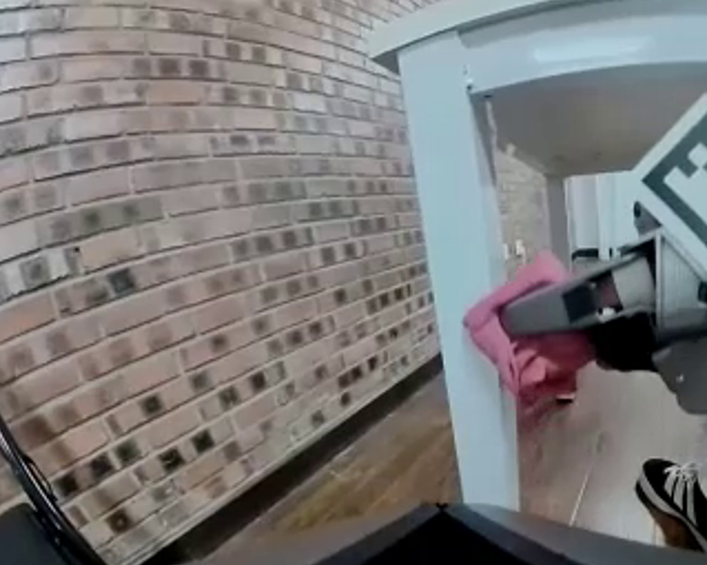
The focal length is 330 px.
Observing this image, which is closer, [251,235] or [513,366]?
[513,366]

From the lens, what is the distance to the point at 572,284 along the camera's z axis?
170 millimetres

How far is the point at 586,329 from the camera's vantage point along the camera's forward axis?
0.186m

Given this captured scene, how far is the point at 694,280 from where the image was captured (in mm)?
108

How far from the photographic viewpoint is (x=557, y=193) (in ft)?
2.624

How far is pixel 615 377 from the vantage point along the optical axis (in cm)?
90.8

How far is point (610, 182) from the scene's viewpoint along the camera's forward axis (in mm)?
2726

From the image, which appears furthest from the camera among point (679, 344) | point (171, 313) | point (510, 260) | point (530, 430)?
point (510, 260)

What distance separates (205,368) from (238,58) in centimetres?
73.9

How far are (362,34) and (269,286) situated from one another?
3.052 feet

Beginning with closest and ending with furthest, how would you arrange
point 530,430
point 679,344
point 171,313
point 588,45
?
1. point 679,344
2. point 588,45
3. point 171,313
4. point 530,430

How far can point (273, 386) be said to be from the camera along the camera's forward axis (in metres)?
0.827

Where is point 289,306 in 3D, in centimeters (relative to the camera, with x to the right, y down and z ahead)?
(-16.5, 6.0, 87.7)

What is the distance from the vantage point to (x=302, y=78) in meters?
0.925

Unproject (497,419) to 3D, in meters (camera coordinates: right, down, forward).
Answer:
(0.124, 0.120, 0.258)

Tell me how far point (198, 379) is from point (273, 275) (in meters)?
0.301

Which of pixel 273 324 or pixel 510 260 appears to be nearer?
pixel 273 324

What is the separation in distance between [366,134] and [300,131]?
0.262 m

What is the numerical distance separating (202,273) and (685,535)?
3.656 feet

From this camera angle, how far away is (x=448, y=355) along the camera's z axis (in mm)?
276

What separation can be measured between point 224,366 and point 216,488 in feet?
0.938

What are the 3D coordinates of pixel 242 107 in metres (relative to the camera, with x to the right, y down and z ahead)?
(-0.279, -0.426, 0.808)

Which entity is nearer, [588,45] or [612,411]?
[588,45]
